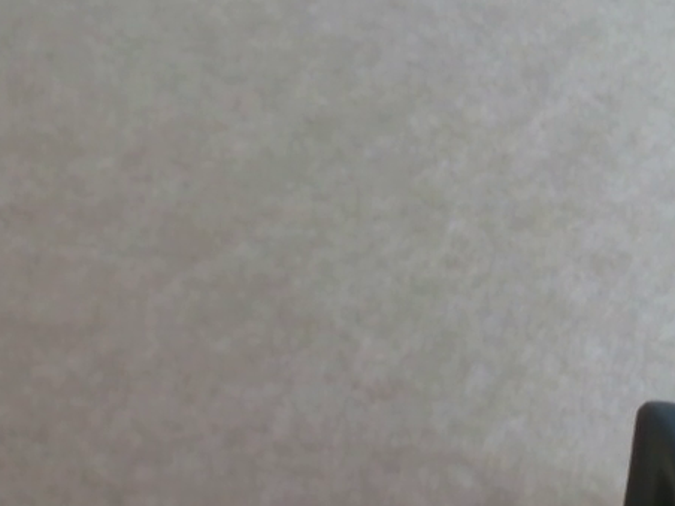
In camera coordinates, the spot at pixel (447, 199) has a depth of 0.18 m.
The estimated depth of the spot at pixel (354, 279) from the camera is 0.16 m.
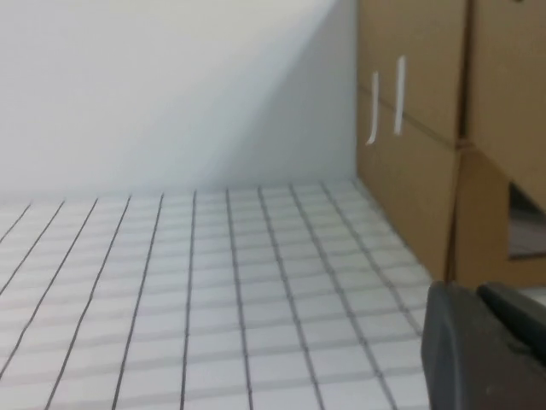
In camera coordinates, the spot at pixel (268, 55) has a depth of 0.67 m.
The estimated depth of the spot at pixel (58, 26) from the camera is 0.63 m.
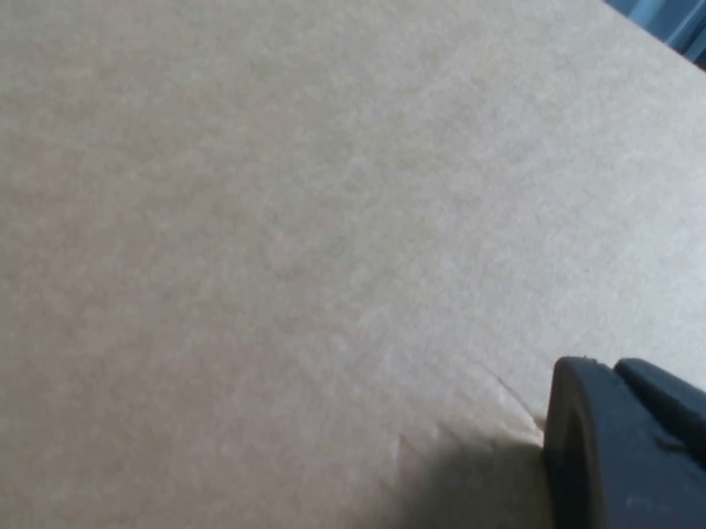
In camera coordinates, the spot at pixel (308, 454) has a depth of 0.12 m.
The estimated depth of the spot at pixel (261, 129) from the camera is 0.16 m.
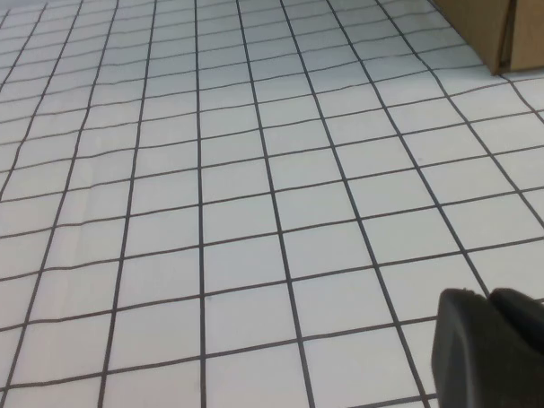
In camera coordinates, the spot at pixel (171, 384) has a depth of 0.25 m.
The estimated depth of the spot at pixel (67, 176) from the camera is 0.39 m.
